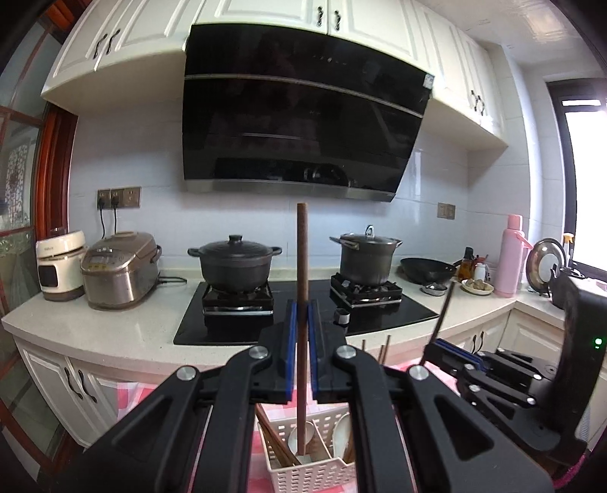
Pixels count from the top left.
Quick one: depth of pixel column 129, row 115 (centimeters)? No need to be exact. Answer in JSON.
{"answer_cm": 73}

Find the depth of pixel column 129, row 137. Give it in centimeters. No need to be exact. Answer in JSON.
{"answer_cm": 76}

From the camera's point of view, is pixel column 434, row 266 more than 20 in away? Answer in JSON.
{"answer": true}

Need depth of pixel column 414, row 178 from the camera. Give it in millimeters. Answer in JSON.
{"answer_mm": 1160}

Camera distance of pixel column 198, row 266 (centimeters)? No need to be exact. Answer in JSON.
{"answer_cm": 97}

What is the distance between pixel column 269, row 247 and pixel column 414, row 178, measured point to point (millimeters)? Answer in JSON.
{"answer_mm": 919}

